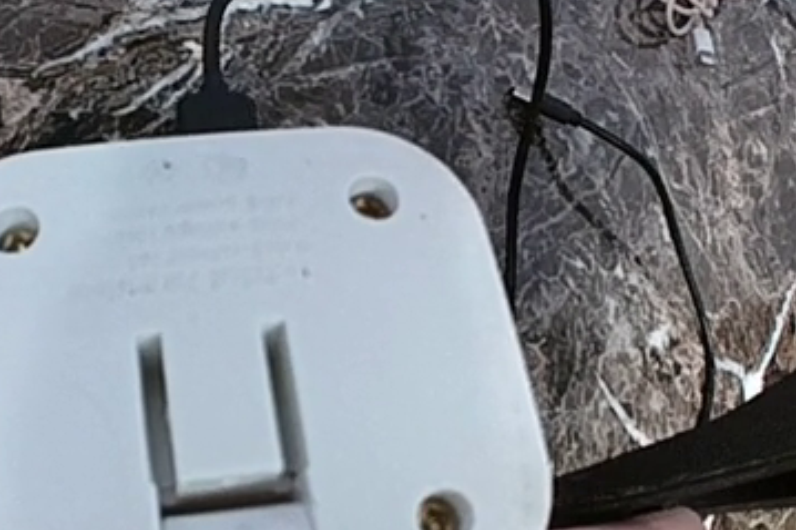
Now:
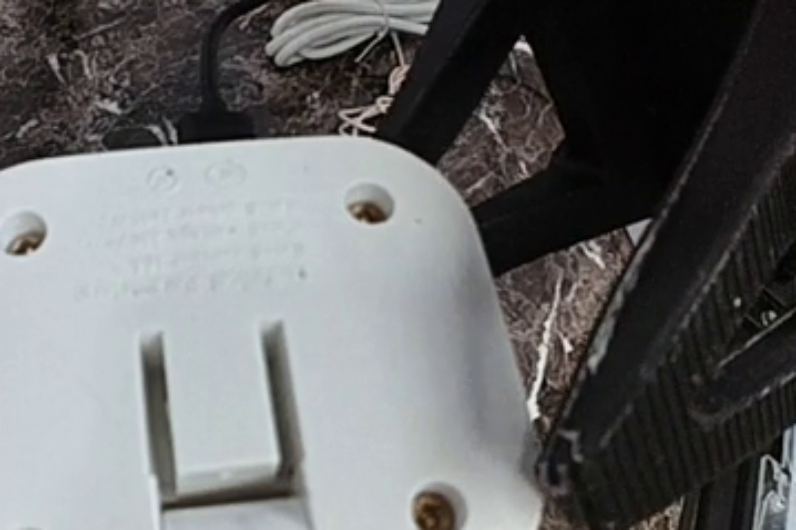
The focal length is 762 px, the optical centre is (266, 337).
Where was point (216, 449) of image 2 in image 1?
moved
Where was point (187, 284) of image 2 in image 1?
moved
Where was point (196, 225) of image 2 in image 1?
moved
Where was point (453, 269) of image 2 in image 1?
moved
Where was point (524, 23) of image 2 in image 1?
moved
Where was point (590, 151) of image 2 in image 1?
moved
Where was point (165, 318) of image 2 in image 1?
moved
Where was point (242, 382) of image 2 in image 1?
moved
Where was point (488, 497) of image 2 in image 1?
moved
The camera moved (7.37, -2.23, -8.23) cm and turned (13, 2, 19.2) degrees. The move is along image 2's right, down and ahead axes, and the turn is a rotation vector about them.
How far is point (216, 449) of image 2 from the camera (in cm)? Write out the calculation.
In image 1: it moved, so can't triangulate
Depth ~ 7.2 cm
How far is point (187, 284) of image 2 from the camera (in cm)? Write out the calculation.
In image 1: it moved, so can't triangulate
Depth ~ 7.8 cm
